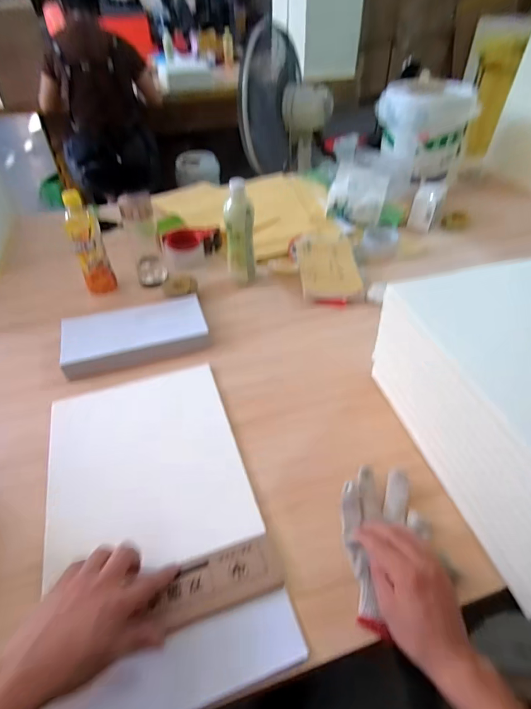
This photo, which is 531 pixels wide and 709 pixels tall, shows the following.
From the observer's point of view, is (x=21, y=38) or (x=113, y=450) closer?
(x=113, y=450)

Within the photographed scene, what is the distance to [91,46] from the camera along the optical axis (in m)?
1.66

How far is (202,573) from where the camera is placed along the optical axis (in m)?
0.45

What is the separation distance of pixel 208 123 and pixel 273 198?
59.10 inches

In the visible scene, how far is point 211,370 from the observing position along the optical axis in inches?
26.97

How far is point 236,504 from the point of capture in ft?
2.00

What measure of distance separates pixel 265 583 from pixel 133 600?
0.14m

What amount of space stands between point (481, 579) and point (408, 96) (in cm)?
116.5

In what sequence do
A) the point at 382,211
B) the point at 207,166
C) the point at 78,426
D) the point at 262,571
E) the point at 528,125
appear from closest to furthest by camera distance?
the point at 262,571
the point at 78,426
the point at 382,211
the point at 528,125
the point at 207,166

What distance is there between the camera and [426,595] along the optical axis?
389 millimetres

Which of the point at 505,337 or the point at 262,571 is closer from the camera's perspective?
the point at 262,571

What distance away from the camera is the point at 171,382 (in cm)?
66.0

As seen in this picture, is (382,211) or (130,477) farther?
(382,211)

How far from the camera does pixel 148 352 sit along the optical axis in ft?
2.24

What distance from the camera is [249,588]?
17.26 inches

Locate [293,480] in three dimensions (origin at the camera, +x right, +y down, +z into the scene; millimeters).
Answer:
(39, 174, 539)

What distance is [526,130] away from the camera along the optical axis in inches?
45.92

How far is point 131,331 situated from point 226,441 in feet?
0.89

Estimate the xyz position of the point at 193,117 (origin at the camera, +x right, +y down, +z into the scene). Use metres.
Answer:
(-0.406, -1.340, 2.210)

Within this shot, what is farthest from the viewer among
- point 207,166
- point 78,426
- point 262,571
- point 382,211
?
point 207,166

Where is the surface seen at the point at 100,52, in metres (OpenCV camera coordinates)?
(-0.707, -1.288, 1.669)

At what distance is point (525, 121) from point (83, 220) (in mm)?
1263

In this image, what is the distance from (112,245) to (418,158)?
0.90 metres
